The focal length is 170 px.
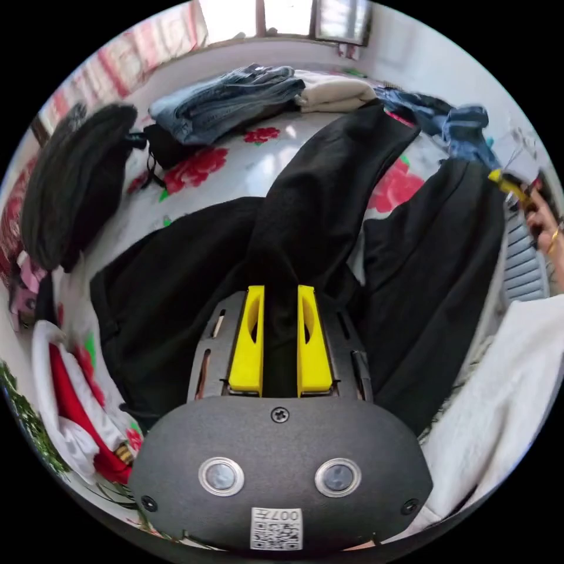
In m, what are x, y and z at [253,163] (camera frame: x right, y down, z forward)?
(-0.060, -0.245, 0.271)

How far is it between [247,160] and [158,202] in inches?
7.97

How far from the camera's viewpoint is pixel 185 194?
259 mm

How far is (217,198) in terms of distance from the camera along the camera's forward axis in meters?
0.253

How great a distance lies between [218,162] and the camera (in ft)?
0.902

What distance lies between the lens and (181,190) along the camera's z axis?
0.262 meters

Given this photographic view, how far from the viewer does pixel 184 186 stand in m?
0.264

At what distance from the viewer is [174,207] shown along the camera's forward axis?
0.831 feet

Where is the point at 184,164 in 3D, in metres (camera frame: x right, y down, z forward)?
(-0.232, -0.283, 0.278)

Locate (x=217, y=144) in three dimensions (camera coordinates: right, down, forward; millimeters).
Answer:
(-159, -338, 289)

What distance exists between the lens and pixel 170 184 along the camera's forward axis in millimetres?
267

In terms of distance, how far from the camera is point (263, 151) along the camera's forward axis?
280 millimetres

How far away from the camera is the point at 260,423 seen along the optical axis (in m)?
0.042
